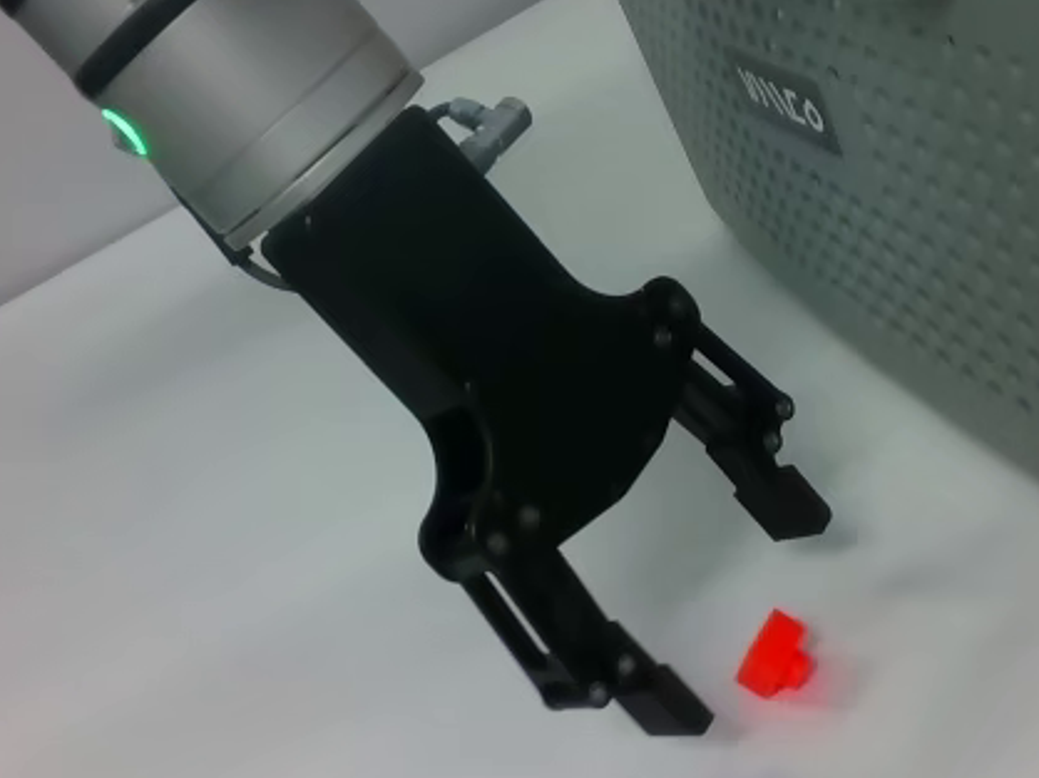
| closer to viewer the small red block at [786, 659] vs the storage bin at [1037, 224] | the storage bin |
| dist the storage bin at [1037, 224] to the small red block at [786, 659] | 125 millimetres |
| width (the small red block at [786, 659]) | 15 millimetres |
